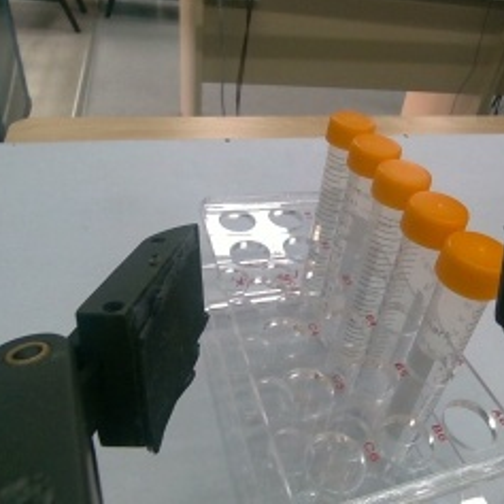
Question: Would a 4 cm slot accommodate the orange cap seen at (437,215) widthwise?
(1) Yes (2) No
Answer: 1

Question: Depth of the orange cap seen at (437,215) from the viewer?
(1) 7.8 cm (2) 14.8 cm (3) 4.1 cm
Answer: 2

